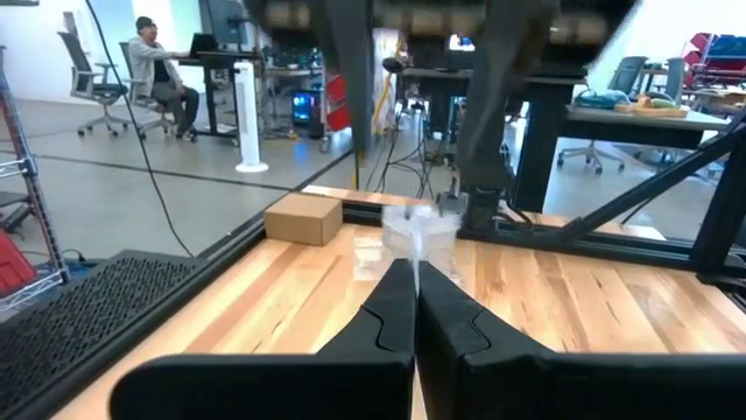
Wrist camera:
[request] the small brown cardboard box at (304, 216), width
Measure in mm. Just the number.
[reply] 135
